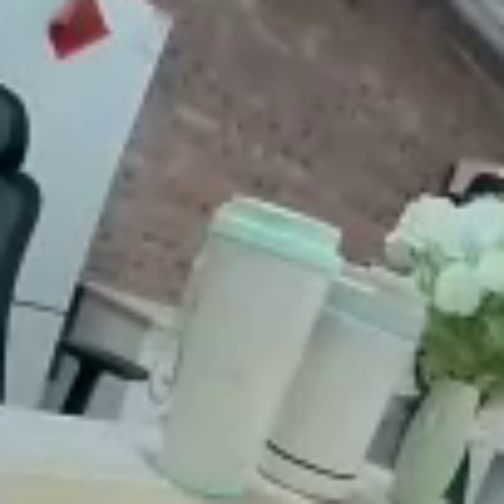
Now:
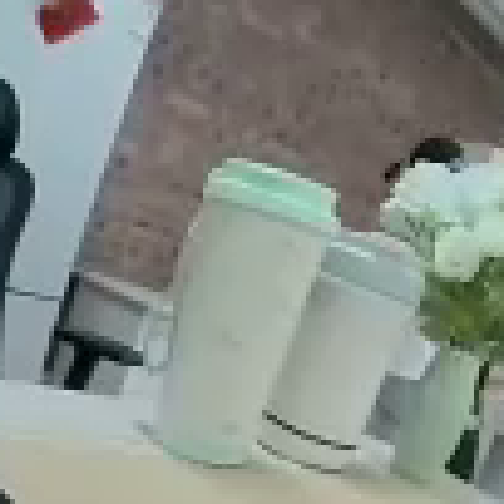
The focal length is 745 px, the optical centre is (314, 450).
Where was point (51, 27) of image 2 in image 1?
[62, 40]
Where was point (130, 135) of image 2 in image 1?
[139, 149]
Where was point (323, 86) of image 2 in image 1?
[330, 103]
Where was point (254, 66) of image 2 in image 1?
[262, 82]
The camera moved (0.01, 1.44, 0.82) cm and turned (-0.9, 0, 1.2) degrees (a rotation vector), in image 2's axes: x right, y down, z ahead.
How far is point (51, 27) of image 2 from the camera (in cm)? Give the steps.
In image 1: (62, 40)
Lens distortion: too large to triangulate
Estimated depth ≈ 157.6 cm
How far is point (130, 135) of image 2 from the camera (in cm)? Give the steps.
In image 1: (139, 149)
Lens distortion: too large to triangulate
Estimated depth ≈ 247.0 cm
